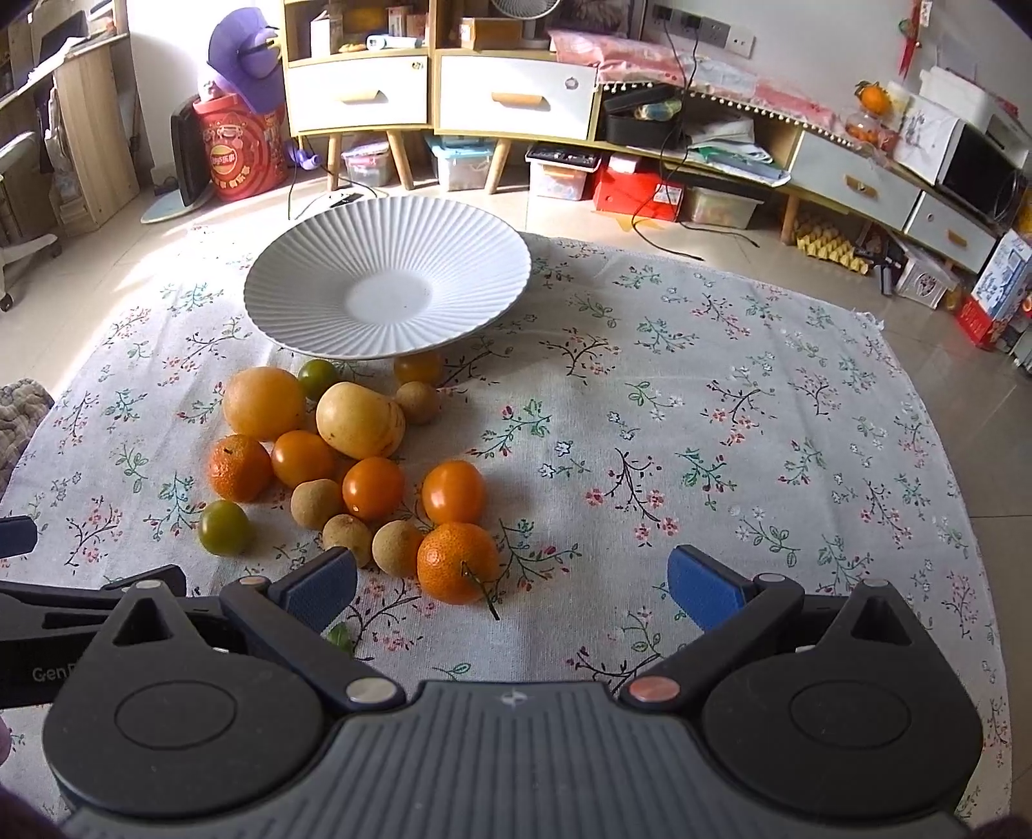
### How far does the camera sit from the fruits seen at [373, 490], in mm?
Roughly 220mm

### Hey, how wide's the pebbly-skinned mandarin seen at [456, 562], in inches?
Roughly 1.4in

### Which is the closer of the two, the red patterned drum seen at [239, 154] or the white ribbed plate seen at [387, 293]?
The white ribbed plate

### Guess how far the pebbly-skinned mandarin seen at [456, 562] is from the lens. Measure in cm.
Roughly 19.3cm

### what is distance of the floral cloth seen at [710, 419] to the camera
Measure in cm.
Roughly 29.2cm

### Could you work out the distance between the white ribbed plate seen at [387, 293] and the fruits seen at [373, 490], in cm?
Roughly 17.9cm

